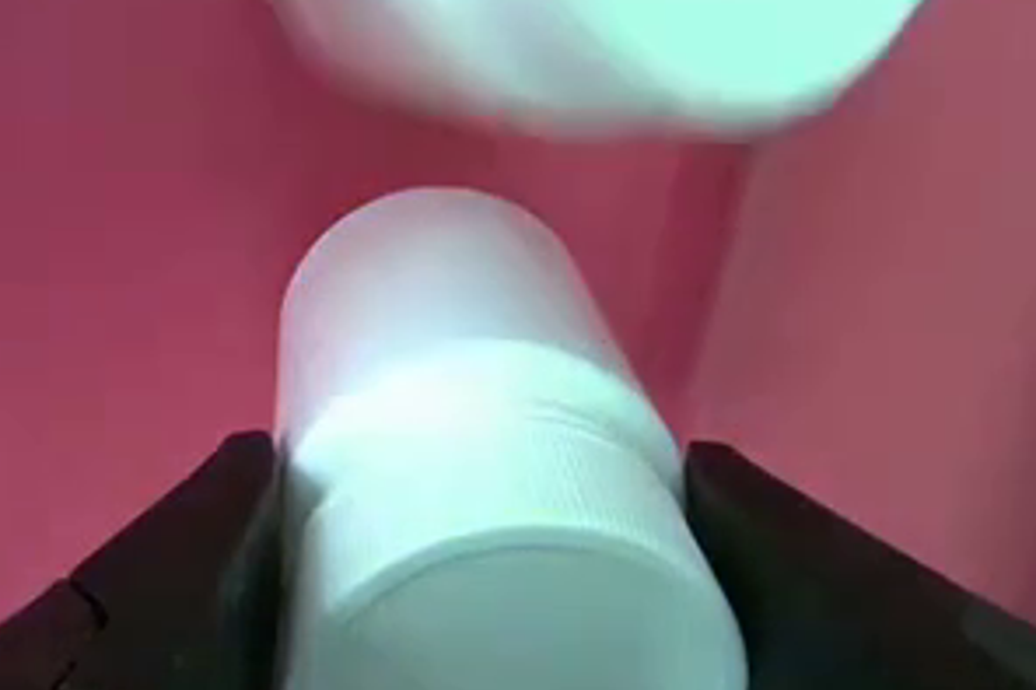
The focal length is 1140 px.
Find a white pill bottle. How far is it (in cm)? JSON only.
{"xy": [488, 597], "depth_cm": 8.0}
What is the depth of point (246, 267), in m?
0.15
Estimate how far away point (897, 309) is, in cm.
14.0
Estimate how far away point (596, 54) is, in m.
0.08
